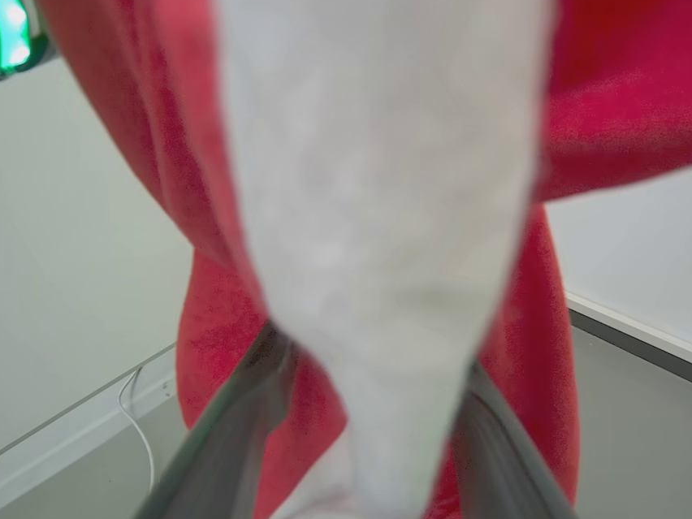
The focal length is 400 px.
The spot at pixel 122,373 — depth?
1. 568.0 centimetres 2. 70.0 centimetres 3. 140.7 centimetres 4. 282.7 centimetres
2
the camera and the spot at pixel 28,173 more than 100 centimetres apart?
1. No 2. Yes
1
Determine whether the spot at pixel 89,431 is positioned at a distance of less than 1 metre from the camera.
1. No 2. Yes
2
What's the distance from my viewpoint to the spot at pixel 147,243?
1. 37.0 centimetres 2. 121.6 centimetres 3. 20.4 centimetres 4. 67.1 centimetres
4
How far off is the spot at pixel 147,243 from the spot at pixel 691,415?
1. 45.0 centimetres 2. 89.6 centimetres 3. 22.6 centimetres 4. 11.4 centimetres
2
